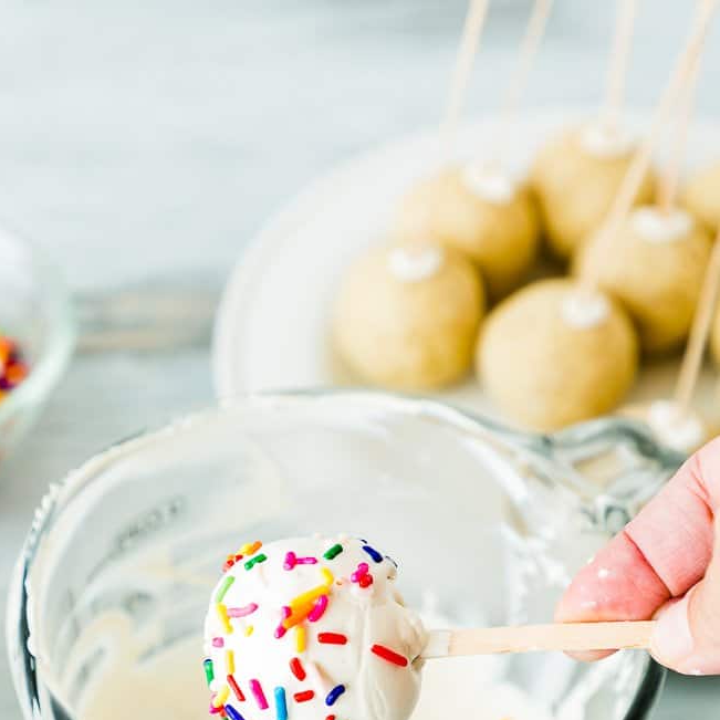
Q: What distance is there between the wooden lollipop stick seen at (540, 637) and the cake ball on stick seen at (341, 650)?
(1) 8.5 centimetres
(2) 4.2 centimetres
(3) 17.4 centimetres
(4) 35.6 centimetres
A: (2) 4.2 centimetres
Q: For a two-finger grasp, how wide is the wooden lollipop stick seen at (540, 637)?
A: 0.5 centimetres
